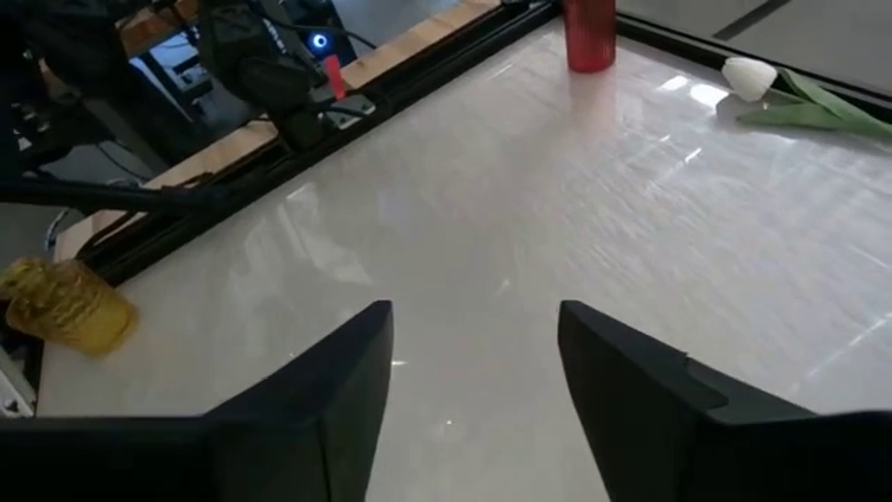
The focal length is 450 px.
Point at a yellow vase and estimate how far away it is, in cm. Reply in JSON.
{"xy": [62, 306], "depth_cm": 39.9}
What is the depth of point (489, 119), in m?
0.505
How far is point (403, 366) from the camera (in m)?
0.343
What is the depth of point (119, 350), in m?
0.444
